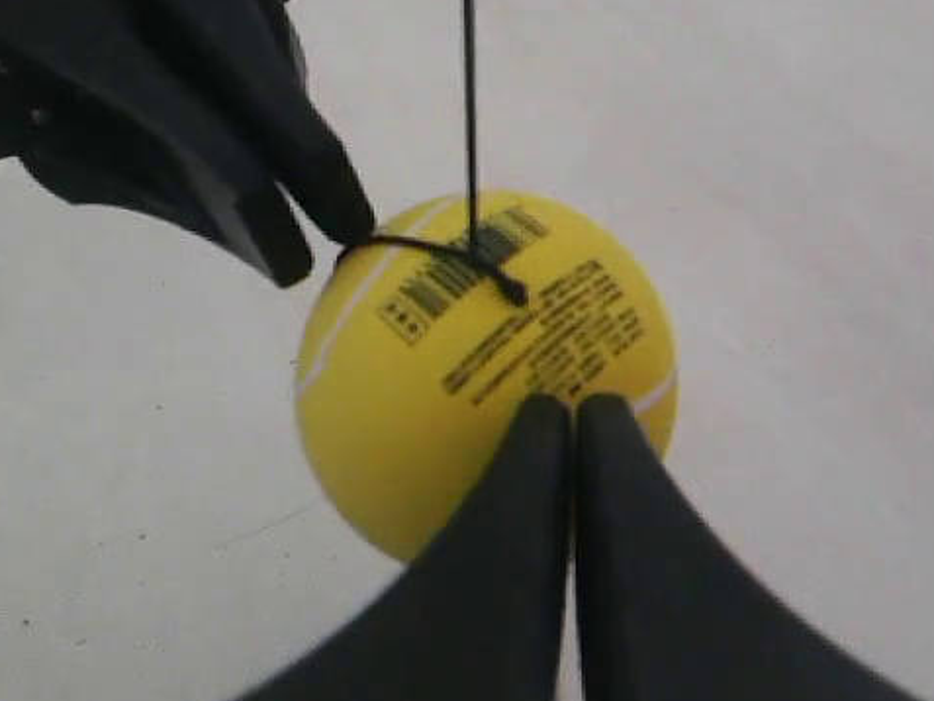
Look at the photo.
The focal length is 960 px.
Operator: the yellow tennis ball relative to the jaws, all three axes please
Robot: Should be 0.020m to the left, 0.013m up and 0.003m forward.
